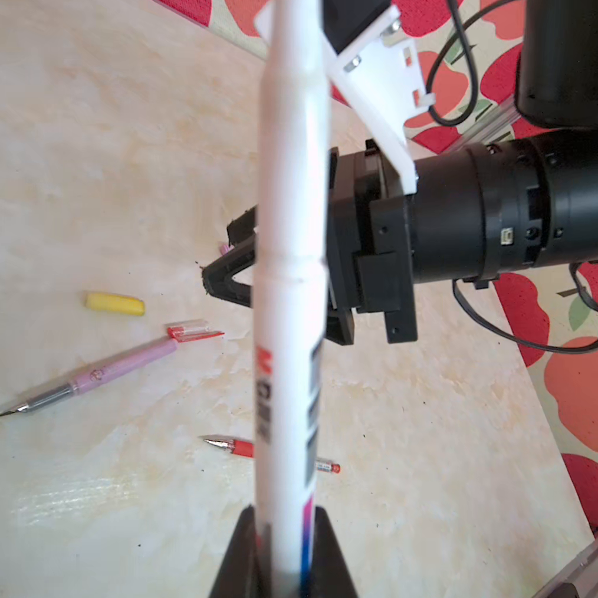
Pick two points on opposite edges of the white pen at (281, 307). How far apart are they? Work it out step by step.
Physical size ≈ 1.0 cm
Edge pixels: (253, 306), (326, 309)
Apparent size = √((326 − 253)² + (309 − 306)²) = 73 px
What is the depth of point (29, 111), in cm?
32.9
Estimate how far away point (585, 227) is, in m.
0.16
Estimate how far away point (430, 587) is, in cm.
38.8
